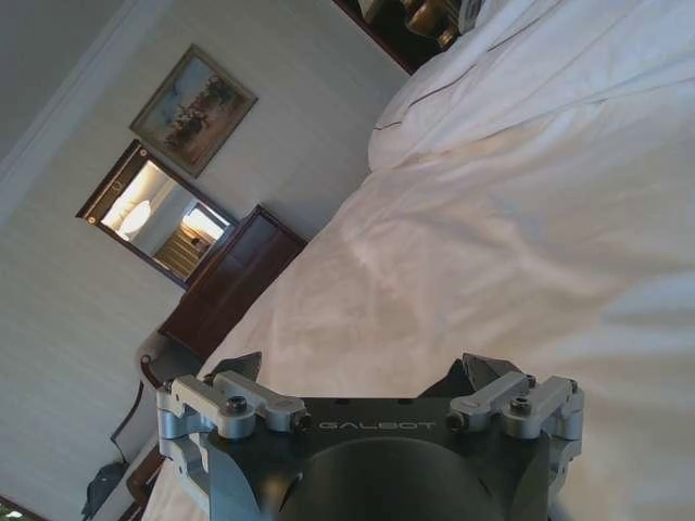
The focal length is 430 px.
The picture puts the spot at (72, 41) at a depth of 2.8m.
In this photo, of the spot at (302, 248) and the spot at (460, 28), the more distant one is the spot at (302, 248).
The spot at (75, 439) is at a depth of 3.4m.
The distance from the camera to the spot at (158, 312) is 3.4m.
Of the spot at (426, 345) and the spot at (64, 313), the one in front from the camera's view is the spot at (426, 345).
